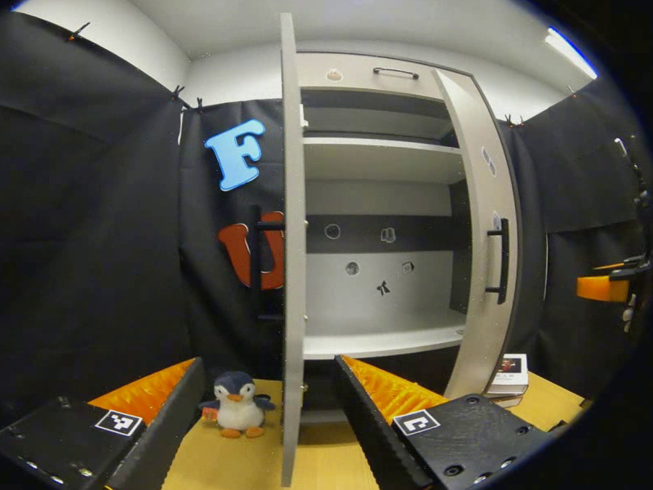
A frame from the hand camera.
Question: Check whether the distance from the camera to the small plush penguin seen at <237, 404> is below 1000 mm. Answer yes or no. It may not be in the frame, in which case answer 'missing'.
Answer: yes

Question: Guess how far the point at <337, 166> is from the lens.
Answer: ~590 mm

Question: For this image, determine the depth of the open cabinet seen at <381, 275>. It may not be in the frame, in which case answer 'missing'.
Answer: ~732 mm

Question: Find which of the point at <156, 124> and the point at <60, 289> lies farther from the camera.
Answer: the point at <156, 124>

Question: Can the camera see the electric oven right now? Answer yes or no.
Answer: no

